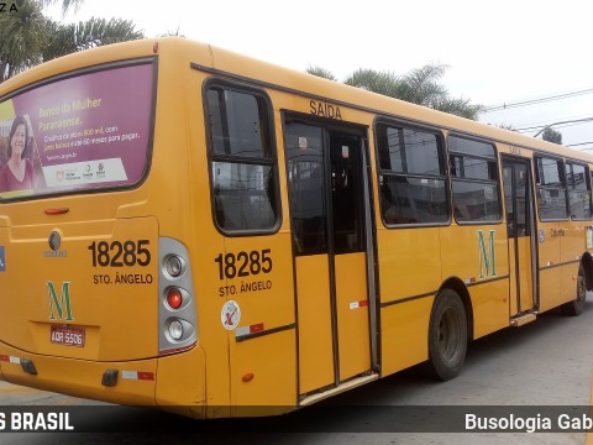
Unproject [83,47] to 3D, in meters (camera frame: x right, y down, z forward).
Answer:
(-4.83, -3.96, 13.85)

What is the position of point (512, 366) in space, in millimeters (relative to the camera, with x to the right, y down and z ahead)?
(2608, 1742, 7522)

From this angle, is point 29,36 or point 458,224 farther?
point 29,36

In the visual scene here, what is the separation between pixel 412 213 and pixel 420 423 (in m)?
2.03

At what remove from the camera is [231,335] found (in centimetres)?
405

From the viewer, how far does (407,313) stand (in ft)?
19.7

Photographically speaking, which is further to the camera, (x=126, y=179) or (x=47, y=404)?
(x=47, y=404)

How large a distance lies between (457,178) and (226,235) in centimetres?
393

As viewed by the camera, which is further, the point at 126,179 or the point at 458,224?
the point at 458,224

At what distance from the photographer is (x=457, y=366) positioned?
6968 mm

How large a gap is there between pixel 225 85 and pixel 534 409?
4.10 m

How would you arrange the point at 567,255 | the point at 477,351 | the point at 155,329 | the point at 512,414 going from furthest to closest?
1. the point at 567,255
2. the point at 477,351
3. the point at 512,414
4. the point at 155,329

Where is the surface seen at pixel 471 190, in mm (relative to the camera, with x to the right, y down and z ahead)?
(2117, -382, 7518)

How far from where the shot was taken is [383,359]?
561cm

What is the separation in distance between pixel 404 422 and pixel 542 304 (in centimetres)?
467

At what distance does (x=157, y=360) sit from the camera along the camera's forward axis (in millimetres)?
3886

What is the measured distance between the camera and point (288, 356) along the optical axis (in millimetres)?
4508

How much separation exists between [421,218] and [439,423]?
6.73 ft

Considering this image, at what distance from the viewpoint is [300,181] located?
4.84m

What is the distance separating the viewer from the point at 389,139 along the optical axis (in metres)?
6.06

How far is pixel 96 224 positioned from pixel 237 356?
1313mm

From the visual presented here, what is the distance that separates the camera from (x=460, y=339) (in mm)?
7039

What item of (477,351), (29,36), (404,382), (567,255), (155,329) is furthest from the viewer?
(29,36)
